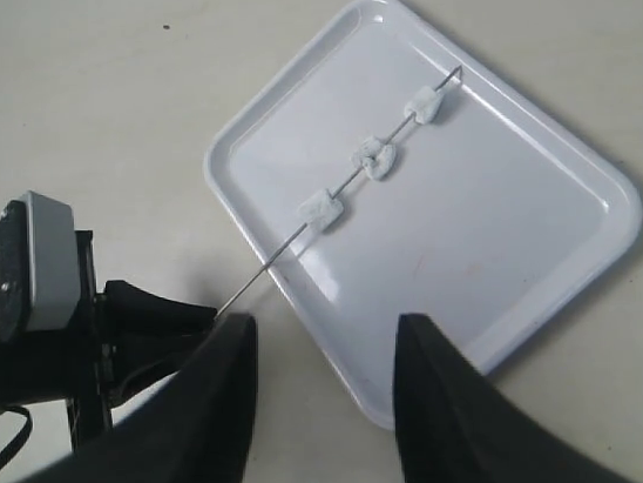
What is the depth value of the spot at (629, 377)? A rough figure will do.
The camera is separated from the spot at (629, 377) by 29 cm.
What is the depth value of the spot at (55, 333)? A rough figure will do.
The camera is separated from the spot at (55, 333) by 28 cm.
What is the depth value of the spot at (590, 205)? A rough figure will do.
The camera is separated from the spot at (590, 205) by 32 cm.
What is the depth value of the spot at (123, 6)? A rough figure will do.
The camera is separated from the spot at (123, 6) by 57 cm.
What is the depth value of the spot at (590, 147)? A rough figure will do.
The camera is separated from the spot at (590, 147) by 32 cm.
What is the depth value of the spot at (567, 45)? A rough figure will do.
The camera is separated from the spot at (567, 45) by 35 cm.
